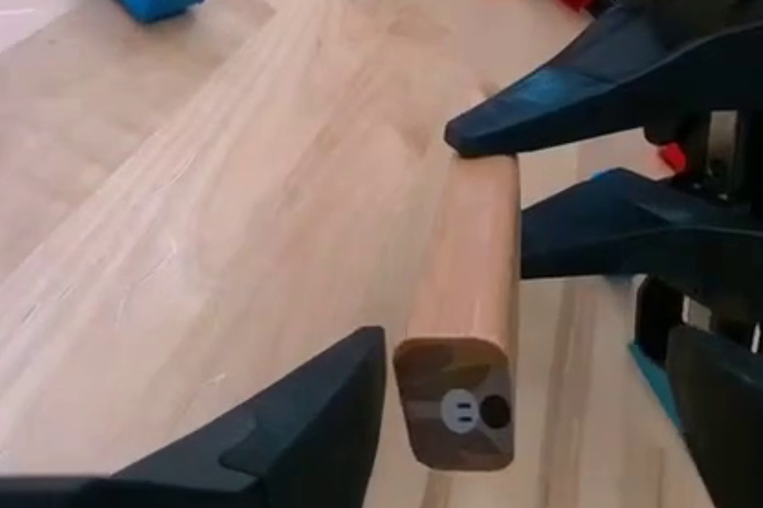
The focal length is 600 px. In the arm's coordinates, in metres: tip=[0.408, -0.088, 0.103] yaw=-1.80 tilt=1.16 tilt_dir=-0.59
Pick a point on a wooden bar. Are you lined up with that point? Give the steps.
Wooden bar: at (466, 309)
Where the gripper would land if it went straight down: (273, 501)
Error right in the image: about -0.022 m (measured parallel to the ground, though from here the point appears right of the landing spot)
Error up in the image: about -0.005 m (measured parallel to the ground, though from here the point appears above the landing spot)
Image right, in the arm's axes = (cos(yaw), sin(yaw)) = (cos(-1.80), sin(-1.80)) = (-0.227, -0.974)
Image up, in the arm's axes = (-sin(yaw), cos(yaw)) = (0.974, -0.227)
Move = error right * image right + error up * image up = -0.022 * (-0.227, -0.974) + (-0.005) * (0.974, -0.227) = (0.000, 0.023) m
New position = tip + move = (0.408, -0.088) + (0.000, 0.023) = (0.408, -0.065) m
Distance to move = sqrt(0.000^2 + 0.023^2) = 0.023 m
Lined up (within 0.02 m)? 0.023 >= 0.02, so no
